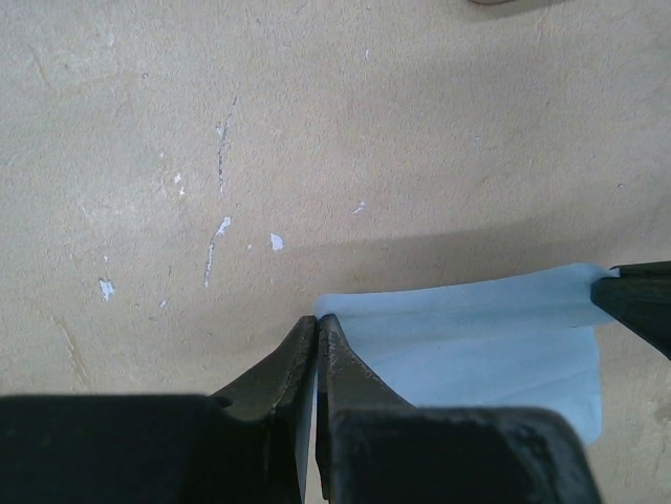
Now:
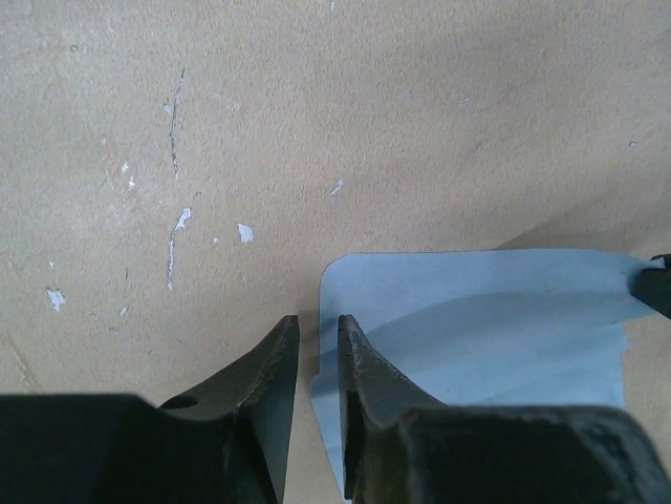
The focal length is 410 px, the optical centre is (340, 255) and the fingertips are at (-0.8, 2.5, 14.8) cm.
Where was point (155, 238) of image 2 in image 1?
[197, 241]
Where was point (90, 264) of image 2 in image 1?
[139, 260]
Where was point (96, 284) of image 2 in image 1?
[143, 278]
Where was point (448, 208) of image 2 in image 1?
[455, 232]
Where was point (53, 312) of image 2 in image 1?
[103, 300]
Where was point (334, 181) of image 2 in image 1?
[358, 201]
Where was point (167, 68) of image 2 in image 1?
[221, 97]
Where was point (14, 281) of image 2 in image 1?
[72, 271]
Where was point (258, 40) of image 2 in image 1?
[301, 77]
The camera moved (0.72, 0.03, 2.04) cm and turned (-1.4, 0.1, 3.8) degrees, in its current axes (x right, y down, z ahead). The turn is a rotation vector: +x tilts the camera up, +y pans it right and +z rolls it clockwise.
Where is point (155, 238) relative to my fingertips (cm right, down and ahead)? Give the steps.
Same point in image 1: (197, 241)
Lens distortion: small
With the camera's turn undone = (197, 241) rotated by (1.4, -0.1, -3.8) degrees = (195, 241)
Disparity in x = 195 - 155 = 40 px
Pixels from centre = 195 - 340 = -145 px
Depth = (focal length × move right - pixels from centre × move ahead) / disparity = (410 × 0.72 - (-145) × 2.04) / 40 = (295.2 - (-295.8)) / 40 = 591 / 40 = 14.8 cm
Right of the camera = (x - centre x) × depth / focal length = (155 - 340) × 14.8 / 410 = -6.7 cm
Down from the camera = (y - centre y) × depth / focal length = (238 - 255) × 14.8 / 410 = -0.6 cm
From the fingertips = (right, down, depth) - fingertips = (-6.7, -0.6, 14.8) - (-0.8, 2.5, 14.8) = (-5.9, -3.1, 0.0) cm
Is that point where the fingertips would close? no
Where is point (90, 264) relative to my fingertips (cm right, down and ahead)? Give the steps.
Same point in image 1: (139, 260)
Lens distortion: small
With the camera's turn undone = (139, 260) rotated by (1.4, -0.1, -3.8) degrees = (139, 263)
Disparity in x = 139 - 90 = 49 px
Pixels from centre = 139 - 340 = -201 px
Depth = (focal length × move right - pixels from centre × move ahead) / disparity = (410 × 0.72 - (-201) × 2.04) / 49 = (295.2 - (-410.04)) / 49 = 705.24 / 49 = 14.4 cm
Right of the camera = (x - centre x) × depth / focal length = (90 - 340) × 14.4 / 410 = -8.8 cm
Down from the camera = (y - centre y) × depth / focal length = (264 - 255) × 14.4 / 410 = 0.3 cm
From the fingertips = (right, down, depth) - fingertips = (-8.8, 0.3, 14.4) - (-0.8, 2.5, 14.8) = (-8.0, -2.2, -0.4) cm
Is that point where the fingertips would close? no
